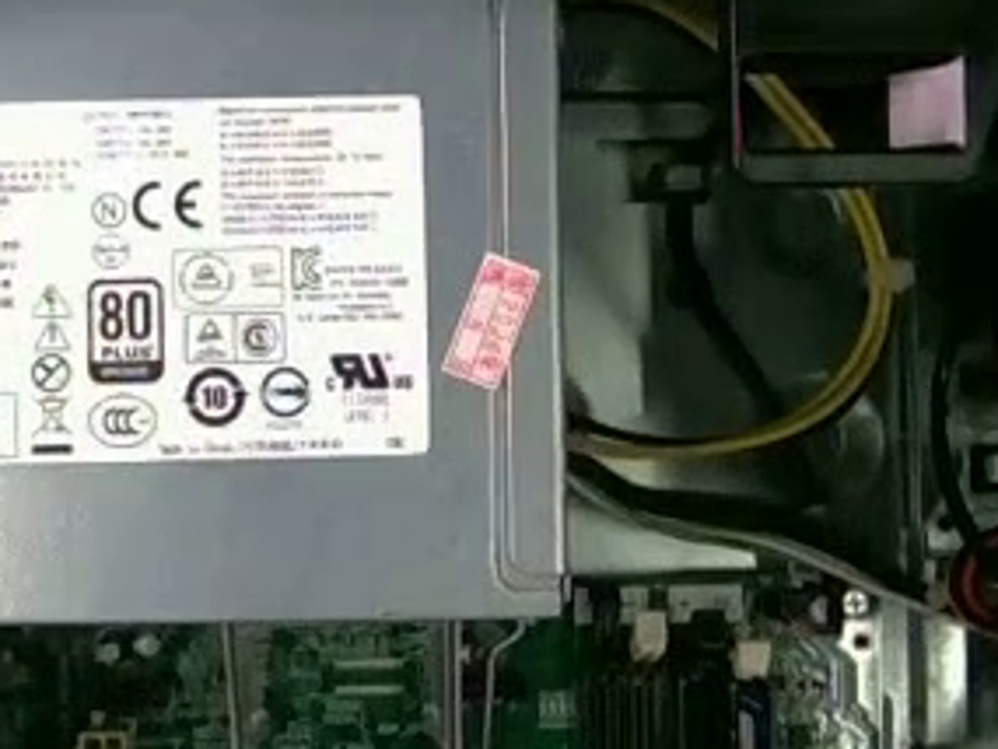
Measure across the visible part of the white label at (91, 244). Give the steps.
True span ≈ 4.2 cm
Edge pixels: (89, 101), (96, 458)
Apparent span = sqrt((96 - 89)^2 + (458 - 101)^2) = 357 px
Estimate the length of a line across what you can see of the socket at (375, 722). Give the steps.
True span ≈ 4.6 cm
Edge pixels: (240, 726), (454, 720)
Apparent span = sqrt((454 - 240)^2 + (726 - 720)^2) = 214 px
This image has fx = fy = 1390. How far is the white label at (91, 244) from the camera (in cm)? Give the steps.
Distance from the camera = focal length * true span / apparent span = 1390 * 4.2 / 357 = 16.4 cm
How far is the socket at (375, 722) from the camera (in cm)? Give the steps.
Distance from the camera = focal length * true span / apparent span = 1390 * 4.6 / 214 = 29.9 cm
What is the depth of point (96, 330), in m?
0.163
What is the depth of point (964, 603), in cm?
28.2
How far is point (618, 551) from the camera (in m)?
0.311
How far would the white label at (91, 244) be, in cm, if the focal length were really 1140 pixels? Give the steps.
Distance from the camera = focal length * true span / apparent span = 1140 * 4.2 / 357 = 13.4 cm
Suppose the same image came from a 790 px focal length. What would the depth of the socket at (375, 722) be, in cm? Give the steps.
Distance from the camera = focal length * true span / apparent span = 790 * 4.6 / 214 = 17.0 cm
